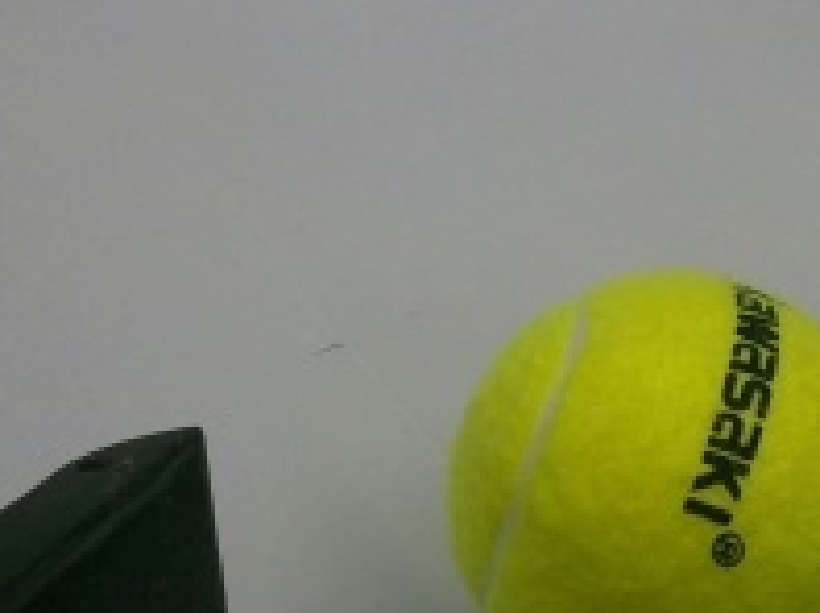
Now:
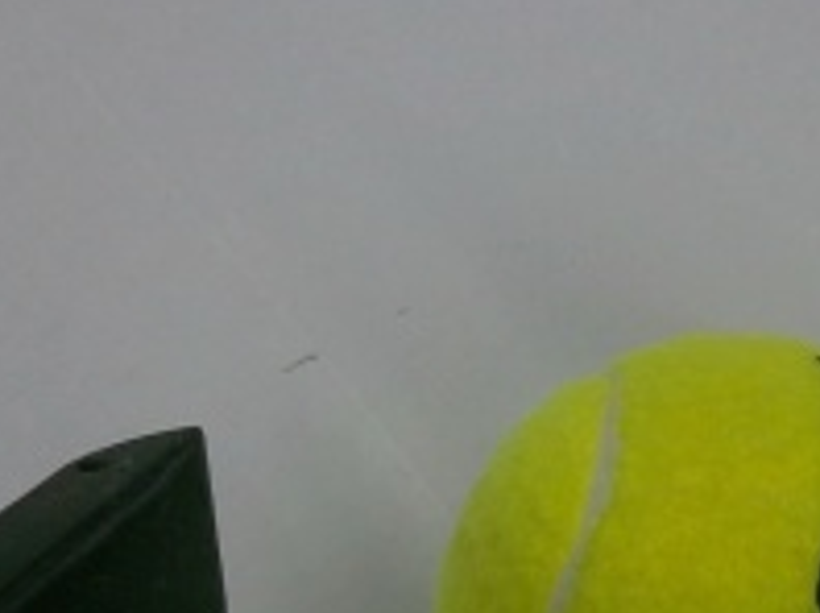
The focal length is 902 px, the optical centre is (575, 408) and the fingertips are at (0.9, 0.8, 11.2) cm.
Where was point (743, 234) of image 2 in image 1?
[686, 261]
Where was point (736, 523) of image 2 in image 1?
[669, 352]
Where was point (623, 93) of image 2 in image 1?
[589, 154]
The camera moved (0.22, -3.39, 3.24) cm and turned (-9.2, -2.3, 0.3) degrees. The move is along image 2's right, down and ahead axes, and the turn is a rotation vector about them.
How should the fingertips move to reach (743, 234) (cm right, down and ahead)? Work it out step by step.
Match in image 1: (686, 261)
Lens distortion: small
Without the rotation = (686, 261) rotated by (9.2, 2.3, -0.3) degrees = (727, 105)
Disparity in y = 105 - 234 = -129 px
Pixels from centre = 105 - 408 = -303 px
Depth = (focal length * move down - pixels from centre * move ahead) / disparity = (902 * (-3.39) - (-303) * 3.24) / (-129) = (-3057.78 - (-981.72)) / (-129) = -2076.06 / (-129) = 16.1 cm
Right of the camera = (x - centre x) * depth / focal length = (743 - 575) * 16.1 / 902 = 3.0 cm
Down from the camera = (y - centre y) * depth / focal length = (234 - 408) * 16.1 / 902 = -3.1 cm
Offset = (right, down, depth) - fingertips = (3.0, -3.1, 16.1) - (0.9, 0.8, 11.2) = (2.1, -3.9, 4.9) cm
Between the fingers? no
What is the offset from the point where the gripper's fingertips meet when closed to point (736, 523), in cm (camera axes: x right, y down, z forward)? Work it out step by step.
Match in image 1: (669, 352)
Lens distortion: small
Without the rotation = (669, 352) rotated by (9.2, 2.3, -0.3) degrees = (708, 203)
Disparity in y = 203 - 523 = -320 px
Pixels from centre = 203 - 408 = -205 px
Depth = (focal length * move down - pixels from centre * move ahead) / disparity = (902 * (-3.39) - (-205) * 3.24) / (-320) = (-3057.78 - (-664.2)) / (-320) = -2393.58 / (-320) = 7.5 cm
Right of the camera = (x - centre x) * depth / focal length = (736 - 575) * 7.5 / 902 = 1.3 cm
Down from the camera = (y - centre y) * depth / focal length = (523 - 408) * 7.5 / 902 = 1.0 cm
Offset = (right, down, depth) - fingertips = (1.3, 1.0, 7.5) - (0.9, 0.8, 11.2) = (0.4, 0.2, -3.7) cm
Between the fingers? maybe
